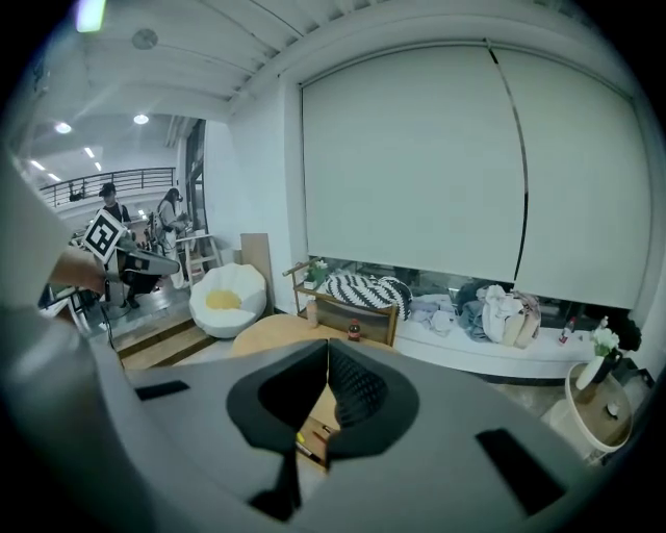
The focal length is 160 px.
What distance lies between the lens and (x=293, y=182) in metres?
1.35

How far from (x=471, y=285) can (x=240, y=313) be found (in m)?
2.15

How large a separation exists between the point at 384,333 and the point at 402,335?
0.28 m

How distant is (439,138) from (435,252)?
770 millimetres

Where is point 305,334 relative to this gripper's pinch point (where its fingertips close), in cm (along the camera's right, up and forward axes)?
(-14.7, -37.5, 81.2)

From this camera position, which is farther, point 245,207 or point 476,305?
point 245,207

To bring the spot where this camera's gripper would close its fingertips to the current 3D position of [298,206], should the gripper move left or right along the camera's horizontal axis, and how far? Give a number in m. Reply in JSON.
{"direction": "left", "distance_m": 0.301}

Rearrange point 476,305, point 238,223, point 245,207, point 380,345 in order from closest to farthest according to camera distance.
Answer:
point 380,345
point 476,305
point 245,207
point 238,223

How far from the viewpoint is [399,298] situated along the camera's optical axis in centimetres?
77.9

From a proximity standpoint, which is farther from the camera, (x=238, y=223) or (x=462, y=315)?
(x=238, y=223)

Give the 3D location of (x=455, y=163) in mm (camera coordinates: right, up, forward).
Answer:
(791, 641, 746)

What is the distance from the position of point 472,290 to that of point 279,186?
1901 mm

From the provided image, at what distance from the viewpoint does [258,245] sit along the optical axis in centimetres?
172.7

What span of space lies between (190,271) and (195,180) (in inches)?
162.33

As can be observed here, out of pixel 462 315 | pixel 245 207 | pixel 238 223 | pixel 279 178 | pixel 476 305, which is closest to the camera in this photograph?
pixel 476 305

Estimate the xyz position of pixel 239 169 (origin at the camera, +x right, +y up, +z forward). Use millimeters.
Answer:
(-1133, 1198, 1641)

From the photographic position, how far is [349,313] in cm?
113.7

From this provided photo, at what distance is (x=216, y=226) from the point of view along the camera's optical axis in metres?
2.41

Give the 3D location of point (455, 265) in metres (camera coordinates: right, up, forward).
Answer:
(0.849, -0.007, 0.914)

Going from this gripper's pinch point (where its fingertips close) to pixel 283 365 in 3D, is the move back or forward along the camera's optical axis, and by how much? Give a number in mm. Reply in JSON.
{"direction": "back", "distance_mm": 36}

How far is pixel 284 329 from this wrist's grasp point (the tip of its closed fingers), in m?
0.97

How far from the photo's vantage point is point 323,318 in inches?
42.56

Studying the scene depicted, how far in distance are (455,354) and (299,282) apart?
57.34 inches

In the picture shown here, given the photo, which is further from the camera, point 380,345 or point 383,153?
point 383,153

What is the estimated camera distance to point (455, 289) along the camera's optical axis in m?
1.20

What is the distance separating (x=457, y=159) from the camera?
0.73m

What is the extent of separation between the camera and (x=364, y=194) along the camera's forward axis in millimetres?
1137
